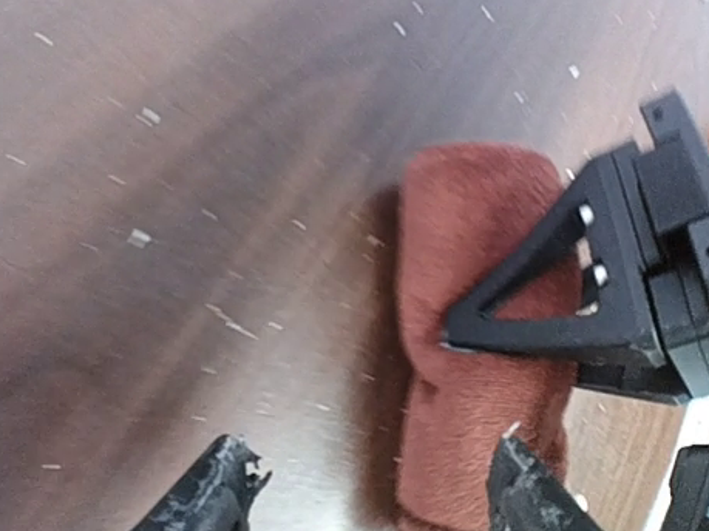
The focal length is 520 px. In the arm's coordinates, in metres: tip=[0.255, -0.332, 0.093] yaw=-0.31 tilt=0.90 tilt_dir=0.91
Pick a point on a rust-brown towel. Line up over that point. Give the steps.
Rust-brown towel: at (474, 198)
Going straight down, the gripper lands at: (271, 436)
Offset right in the picture: about 0.061 m
Offset up in the picture: about 0.084 m
Picture right, in the arm's axes = (cos(yaw), sin(yaw)) = (cos(-0.31), sin(-0.31)) = (0.952, -0.305)
Picture up, in the arm's axes = (-sin(yaw), cos(yaw)) = (0.305, 0.952)
Move = offset right * picture right + offset up * picture up = 0.061 * (0.952, -0.305) + 0.084 * (0.305, 0.952) = (0.084, 0.061) m
Target = tip + move = (0.255, -0.332) + (0.084, 0.061) = (0.339, -0.271) m
Length of the move = sqrt(0.084^2 + 0.061^2) = 0.104 m
Lined up before moving (within 0.02 m)? 0.104 >= 0.02, so no
